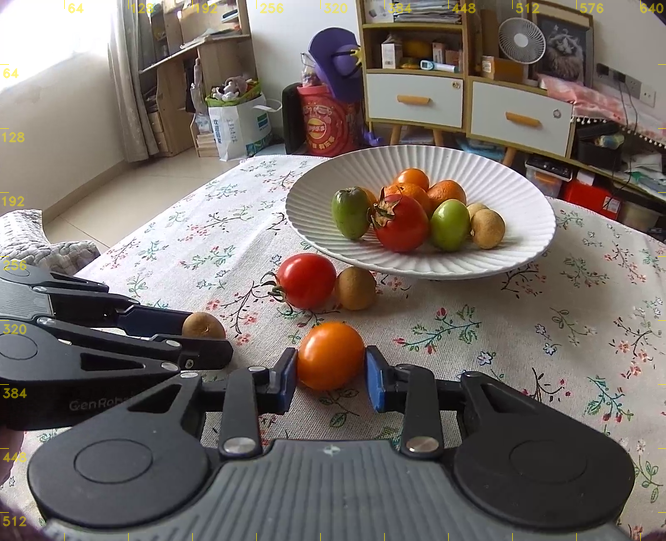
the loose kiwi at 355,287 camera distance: 18.3 cm
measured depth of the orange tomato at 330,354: 13.1 cm
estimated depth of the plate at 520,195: 21.9 cm
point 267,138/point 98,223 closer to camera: point 98,223
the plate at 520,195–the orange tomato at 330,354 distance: 21.0 cm
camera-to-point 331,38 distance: 97.2 cm
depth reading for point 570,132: 70.1 cm
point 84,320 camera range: 12.9 cm
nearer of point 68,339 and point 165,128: point 68,339
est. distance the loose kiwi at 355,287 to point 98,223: 160.0 cm
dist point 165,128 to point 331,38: 134.3 cm
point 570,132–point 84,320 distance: 120.8 cm
